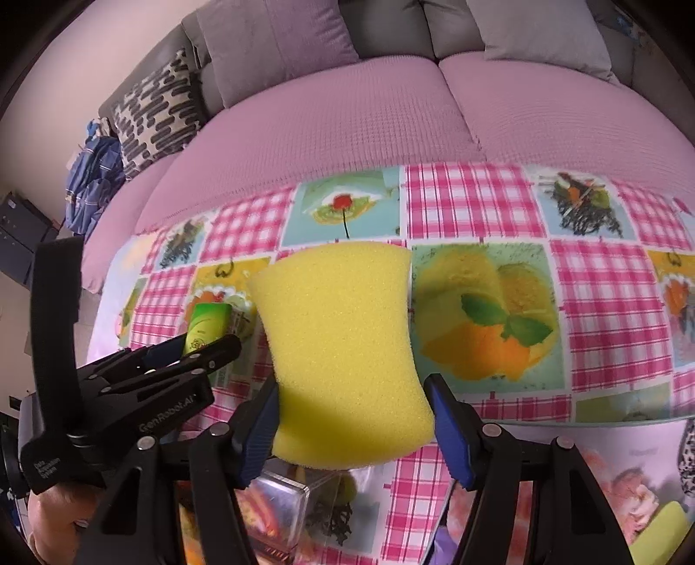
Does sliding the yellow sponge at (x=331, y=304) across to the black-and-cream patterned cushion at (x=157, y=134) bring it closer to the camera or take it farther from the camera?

Farther.

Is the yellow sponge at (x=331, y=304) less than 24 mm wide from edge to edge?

No.

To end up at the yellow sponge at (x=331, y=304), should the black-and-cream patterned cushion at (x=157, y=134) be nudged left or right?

Right.

